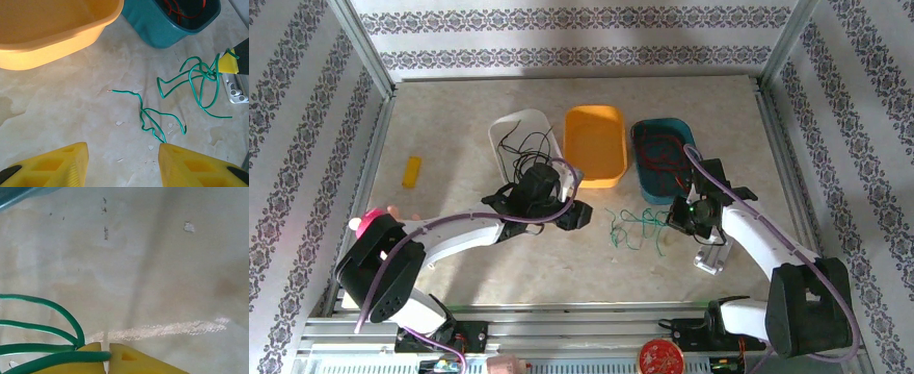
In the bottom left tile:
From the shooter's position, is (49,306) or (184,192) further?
(49,306)

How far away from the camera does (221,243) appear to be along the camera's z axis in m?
0.11

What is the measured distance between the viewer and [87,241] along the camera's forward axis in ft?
0.43

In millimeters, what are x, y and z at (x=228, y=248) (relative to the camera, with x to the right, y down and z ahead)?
(46, -14, 114)

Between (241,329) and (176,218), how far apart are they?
0.198 ft

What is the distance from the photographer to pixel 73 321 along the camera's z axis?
0.479 feet

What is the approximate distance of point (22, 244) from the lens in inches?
5.67

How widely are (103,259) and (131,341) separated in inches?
1.93

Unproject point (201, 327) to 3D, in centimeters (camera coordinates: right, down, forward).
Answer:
(3.8, 2.3, 13.0)

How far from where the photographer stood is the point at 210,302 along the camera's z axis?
12.4cm

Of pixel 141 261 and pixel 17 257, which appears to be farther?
pixel 17 257

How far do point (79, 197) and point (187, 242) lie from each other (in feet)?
0.19

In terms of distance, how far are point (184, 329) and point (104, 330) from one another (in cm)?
4.4

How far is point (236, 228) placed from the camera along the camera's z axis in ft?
0.36

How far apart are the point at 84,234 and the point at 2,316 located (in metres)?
0.09

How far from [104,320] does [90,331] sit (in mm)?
13

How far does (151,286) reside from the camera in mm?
130

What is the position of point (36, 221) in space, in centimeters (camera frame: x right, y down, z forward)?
(-5.0, -3.3, 13.6)

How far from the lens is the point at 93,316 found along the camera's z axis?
14.5 centimetres

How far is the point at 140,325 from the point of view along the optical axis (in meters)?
0.14
